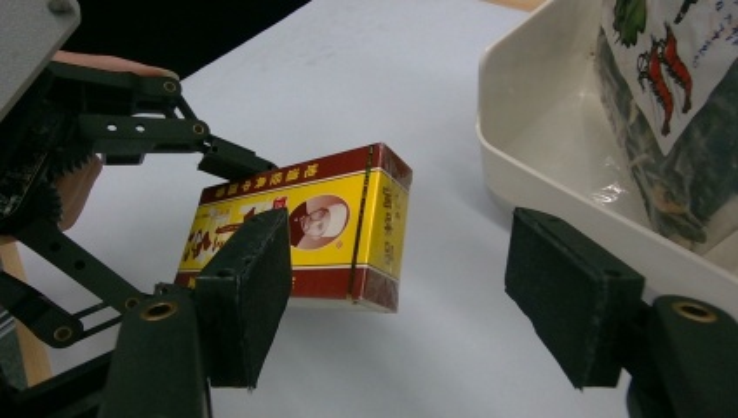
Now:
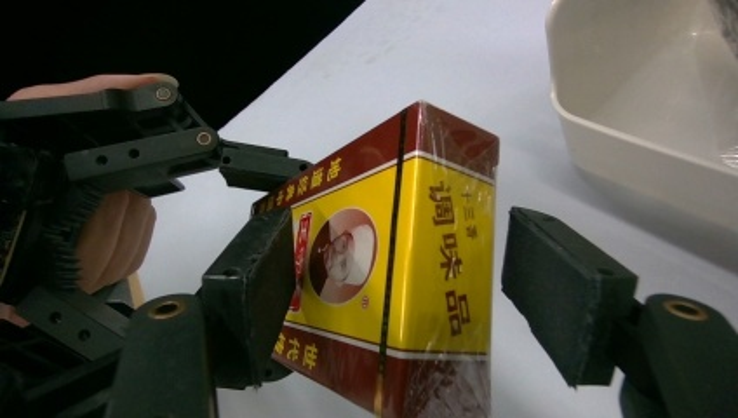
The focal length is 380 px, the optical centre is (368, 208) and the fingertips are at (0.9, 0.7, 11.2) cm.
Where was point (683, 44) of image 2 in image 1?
[573, 101]
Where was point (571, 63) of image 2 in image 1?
[494, 101]
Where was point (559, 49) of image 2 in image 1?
[486, 88]
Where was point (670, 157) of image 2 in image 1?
[560, 191]
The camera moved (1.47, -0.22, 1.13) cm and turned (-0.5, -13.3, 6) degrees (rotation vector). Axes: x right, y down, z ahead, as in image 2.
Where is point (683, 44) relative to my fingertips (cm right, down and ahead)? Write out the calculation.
In image 1: (573, 101)
Lens distortion: small
With the camera's turn undone = (573, 101) rotated by (0.5, 13.3, -6) degrees = (691, 49)
Parallax in x = 691 − 683 = 8 px, too small to triangulate
Depth by eye ≈ 23.1 cm
Right of the camera ≈ 19.4 cm
Down from the camera ≈ -10.1 cm
From the fingertips = (right, down, depth) − fingertips = (19.4, -10.1, 23.1) − (0.9, 0.7, 11.2) = (18.5, -10.8, 11.9) cm
Between the fingers? no
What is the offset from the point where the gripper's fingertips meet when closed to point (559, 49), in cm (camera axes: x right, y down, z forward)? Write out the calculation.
In image 1: (486, 88)
Lens distortion: small
With the camera's turn undone = (486, 88) rotated by (0.5, 13.3, -6) degrees = (577, 54)
Parallax in x = 577 − 559 = 18 px
Pixels from centre = 577 − 368 = 209 px
Depth = (focal length × move right − pixels from centre × move ahead) ÷ parallax = (380 × 1.47 − 209 × 1.13) ÷ 18 = (558.6 − 236.17) ÷ 18 = 322.43 ÷ 18 = 17.9 cm
Right of the camera ≈ 9.1 cm
Down from the camera ≈ -7.6 cm
From the fingertips = (right, down, depth) − fingertips = (9.1, -7.6, 17.9) − (0.9, 0.7, 11.2) = (8.2, -8.3, 6.7) cm
Between the fingers? no
